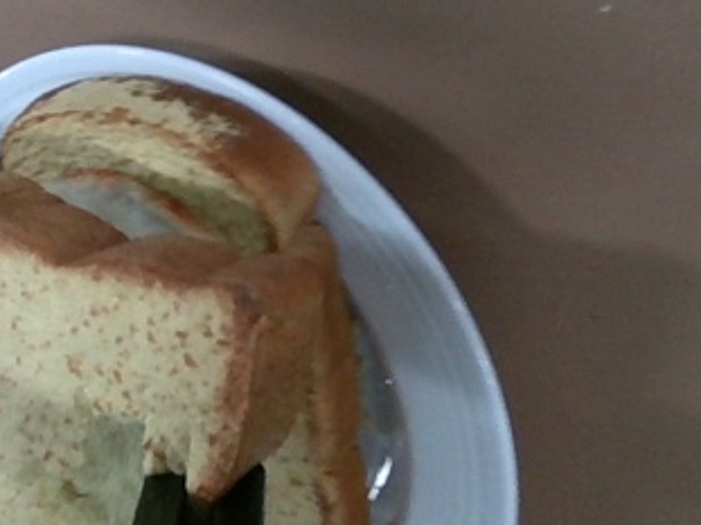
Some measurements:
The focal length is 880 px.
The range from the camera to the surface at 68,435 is 17.7 cm.
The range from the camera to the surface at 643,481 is 23.7 cm.
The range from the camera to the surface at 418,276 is 20.5 cm.
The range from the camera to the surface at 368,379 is 22.7 cm.
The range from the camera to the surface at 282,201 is 19.4 cm.
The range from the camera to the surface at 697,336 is 21.6 cm.
